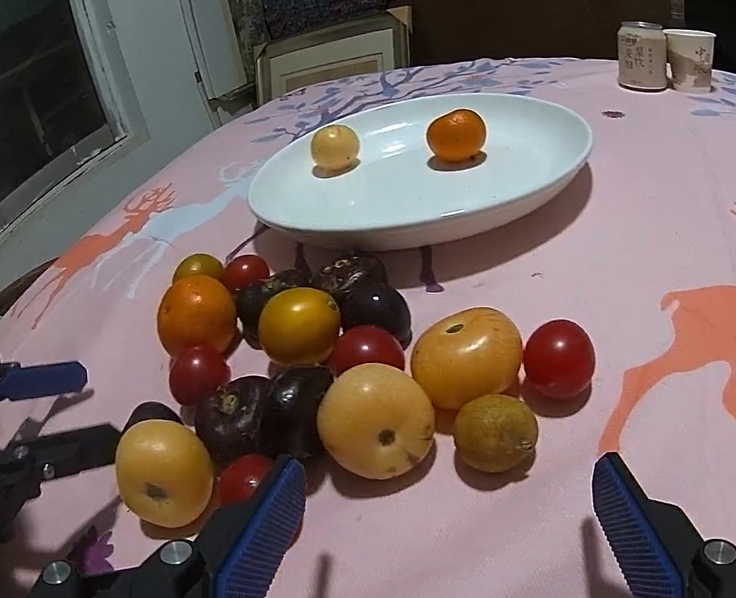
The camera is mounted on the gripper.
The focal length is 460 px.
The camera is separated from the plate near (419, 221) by 229 mm.
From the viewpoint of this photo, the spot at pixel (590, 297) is 205 mm away.
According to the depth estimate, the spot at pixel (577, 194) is 284 mm from the camera.
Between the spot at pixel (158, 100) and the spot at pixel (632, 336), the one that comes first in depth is the spot at pixel (632, 336).
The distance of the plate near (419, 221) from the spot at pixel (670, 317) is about 132 mm.
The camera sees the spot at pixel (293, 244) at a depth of 321 mm.
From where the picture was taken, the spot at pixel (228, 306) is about 237 mm away.
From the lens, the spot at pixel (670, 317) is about 179 mm away.
